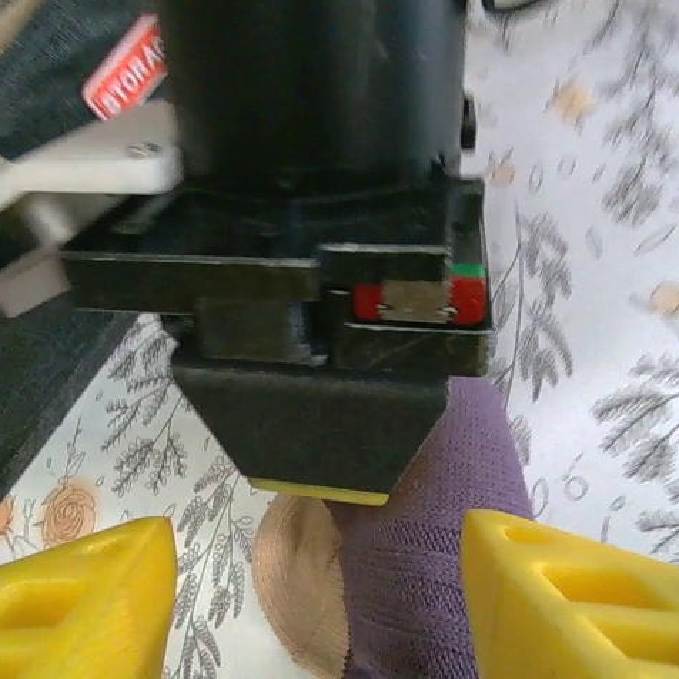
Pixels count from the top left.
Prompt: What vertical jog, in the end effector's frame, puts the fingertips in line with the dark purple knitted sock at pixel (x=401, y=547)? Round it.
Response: Shift 3 centimeters down.

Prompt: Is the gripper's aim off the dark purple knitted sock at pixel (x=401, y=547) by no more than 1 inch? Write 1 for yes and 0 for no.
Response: 0

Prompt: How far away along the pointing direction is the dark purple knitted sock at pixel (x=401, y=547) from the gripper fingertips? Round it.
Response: About 3 centimeters, forward only.

